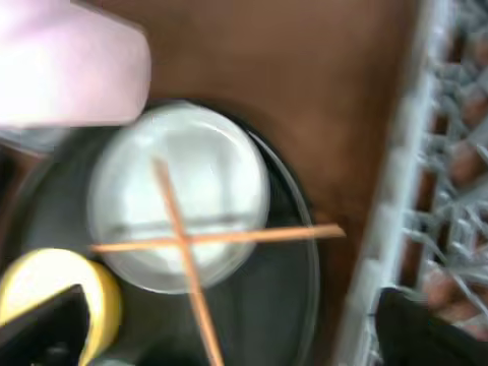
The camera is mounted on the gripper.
How far apart are the jaw tips and the shallow black tray at <263, 303>?
(a) 11 cm
(b) 22 cm
Answer:
b
What is the projected distance from the fingertips to the wooden chopstick at <197, 300> along the approach direction?
(a) 24 cm
(b) 16 cm
Answer:
b
side-to-side offset of the wooden chopstick at <197, 300> from fingertips
(a) right 3 cm
(b) left 3 cm
Answer:
b
